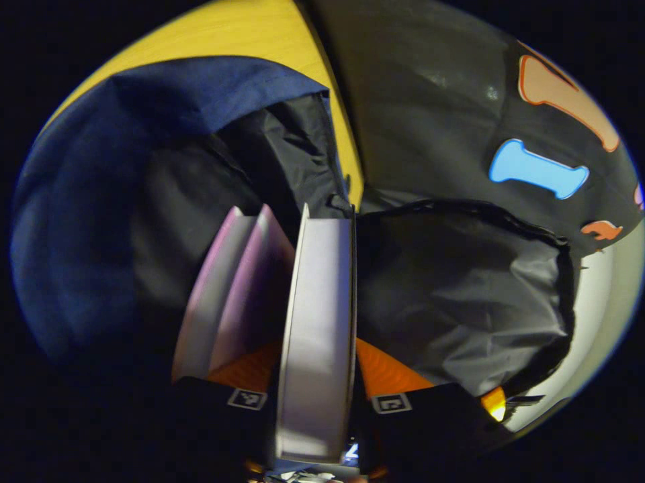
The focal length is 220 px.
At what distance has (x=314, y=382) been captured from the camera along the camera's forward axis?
79mm

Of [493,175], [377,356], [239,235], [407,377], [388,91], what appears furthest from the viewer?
[493,175]

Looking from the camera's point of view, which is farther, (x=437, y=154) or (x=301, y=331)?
(x=437, y=154)

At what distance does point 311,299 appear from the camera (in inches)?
4.35

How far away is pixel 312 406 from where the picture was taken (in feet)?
0.228

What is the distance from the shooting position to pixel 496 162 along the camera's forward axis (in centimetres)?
31.8

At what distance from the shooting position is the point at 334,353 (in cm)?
8.9

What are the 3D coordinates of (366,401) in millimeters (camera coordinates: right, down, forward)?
(17, 72, 61)

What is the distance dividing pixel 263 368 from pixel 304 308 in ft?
0.143

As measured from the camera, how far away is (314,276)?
121 mm

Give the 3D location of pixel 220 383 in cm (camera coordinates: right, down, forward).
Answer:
(-4.7, 7.3, 6.9)

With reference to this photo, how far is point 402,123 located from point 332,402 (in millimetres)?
453

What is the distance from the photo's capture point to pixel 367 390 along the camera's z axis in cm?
6.9

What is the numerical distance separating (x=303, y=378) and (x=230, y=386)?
35 millimetres

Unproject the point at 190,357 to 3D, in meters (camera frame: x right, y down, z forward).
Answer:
(-0.073, 0.072, 0.085)

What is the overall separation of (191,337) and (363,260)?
0.532ft

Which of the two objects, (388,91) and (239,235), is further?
(388,91)

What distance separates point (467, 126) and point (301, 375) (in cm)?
45.6

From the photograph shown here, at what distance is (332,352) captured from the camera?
9.0 cm

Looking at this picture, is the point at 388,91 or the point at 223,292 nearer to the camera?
the point at 223,292

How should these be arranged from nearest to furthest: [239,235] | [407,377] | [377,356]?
[407,377]
[377,356]
[239,235]

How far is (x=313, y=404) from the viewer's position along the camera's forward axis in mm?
70

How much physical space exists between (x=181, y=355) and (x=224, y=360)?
2.6 centimetres
